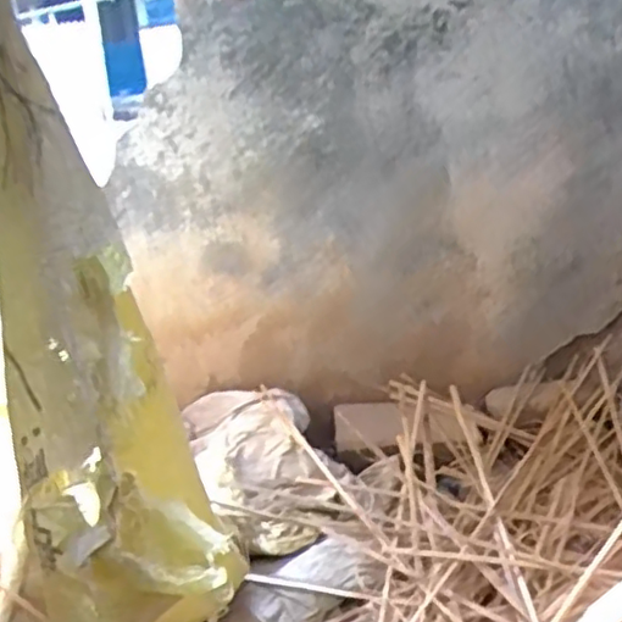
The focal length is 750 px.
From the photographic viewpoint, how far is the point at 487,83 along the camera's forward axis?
139.6 centimetres

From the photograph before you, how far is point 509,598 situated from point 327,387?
2.166 feet

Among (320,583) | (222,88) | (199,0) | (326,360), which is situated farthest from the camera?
(326,360)

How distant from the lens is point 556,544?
3.807 feet

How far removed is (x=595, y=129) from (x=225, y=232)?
758 mm

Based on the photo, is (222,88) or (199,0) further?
(222,88)

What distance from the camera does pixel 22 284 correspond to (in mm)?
743

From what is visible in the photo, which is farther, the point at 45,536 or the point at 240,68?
the point at 240,68

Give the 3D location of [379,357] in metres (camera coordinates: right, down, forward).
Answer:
(0.147, 0.100, 1.586)

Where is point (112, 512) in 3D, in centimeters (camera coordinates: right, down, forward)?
(-16.3, 16.6, 62.4)

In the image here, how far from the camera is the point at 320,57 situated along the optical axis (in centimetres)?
135.8

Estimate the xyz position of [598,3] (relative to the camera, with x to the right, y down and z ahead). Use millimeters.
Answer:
(535, -573, 1367)

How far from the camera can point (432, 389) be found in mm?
1612

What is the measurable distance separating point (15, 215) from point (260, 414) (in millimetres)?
795

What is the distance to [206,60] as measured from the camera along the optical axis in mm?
1358

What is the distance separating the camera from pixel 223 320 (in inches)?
60.74

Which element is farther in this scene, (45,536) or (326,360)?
(326,360)

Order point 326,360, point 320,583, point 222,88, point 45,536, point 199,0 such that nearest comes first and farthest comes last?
point 45,536, point 320,583, point 199,0, point 222,88, point 326,360

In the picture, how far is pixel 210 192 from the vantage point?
146.9cm

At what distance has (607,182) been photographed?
148.1 cm

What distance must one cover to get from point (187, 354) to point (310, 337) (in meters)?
0.26

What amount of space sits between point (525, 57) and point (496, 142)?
0.524ft

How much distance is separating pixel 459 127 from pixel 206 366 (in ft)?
2.35
